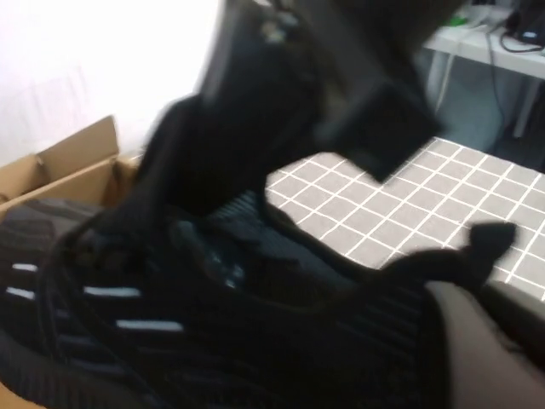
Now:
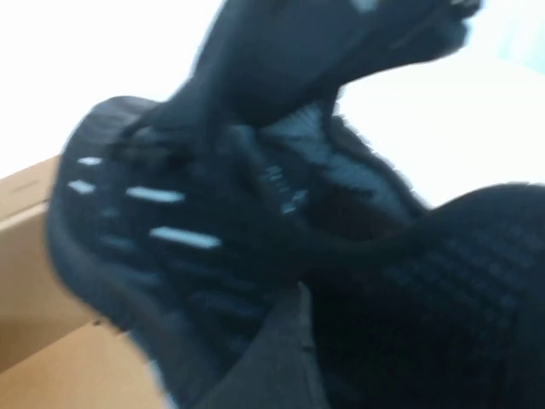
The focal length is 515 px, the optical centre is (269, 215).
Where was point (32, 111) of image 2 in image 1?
out of view
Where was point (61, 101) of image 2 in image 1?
out of view
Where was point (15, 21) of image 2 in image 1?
out of view
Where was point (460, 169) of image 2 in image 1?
[313, 188]
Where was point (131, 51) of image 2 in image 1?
[13, 91]
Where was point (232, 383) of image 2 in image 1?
on the gripper
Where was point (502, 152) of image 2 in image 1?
[346, 174]
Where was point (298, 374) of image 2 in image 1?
on the gripper
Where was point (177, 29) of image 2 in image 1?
[58, 71]
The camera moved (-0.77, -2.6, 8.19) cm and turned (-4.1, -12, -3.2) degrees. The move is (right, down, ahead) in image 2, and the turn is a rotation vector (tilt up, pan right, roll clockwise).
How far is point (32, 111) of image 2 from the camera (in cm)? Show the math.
Match in image 1: out of view, so can't triangulate
Depth by eye ≈ 52.5 cm
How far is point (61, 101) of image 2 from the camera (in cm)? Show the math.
Match in image 1: out of view, so can't triangulate
Depth by eye ≈ 53.8 cm
